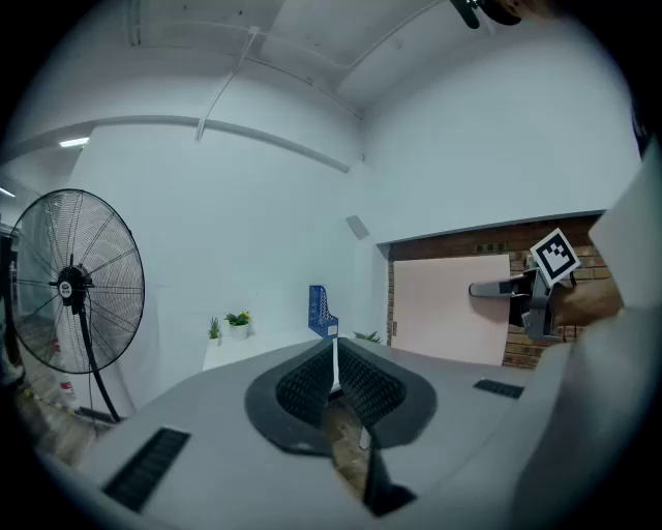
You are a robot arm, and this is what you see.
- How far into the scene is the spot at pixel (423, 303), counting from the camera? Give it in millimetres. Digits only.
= 1043
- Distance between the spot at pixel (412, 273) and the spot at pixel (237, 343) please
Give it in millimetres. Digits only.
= 1272
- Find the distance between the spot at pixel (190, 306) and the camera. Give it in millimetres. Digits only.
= 674
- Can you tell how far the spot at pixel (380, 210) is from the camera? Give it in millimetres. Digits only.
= 1271
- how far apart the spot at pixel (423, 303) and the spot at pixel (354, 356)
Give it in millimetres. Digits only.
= 1200
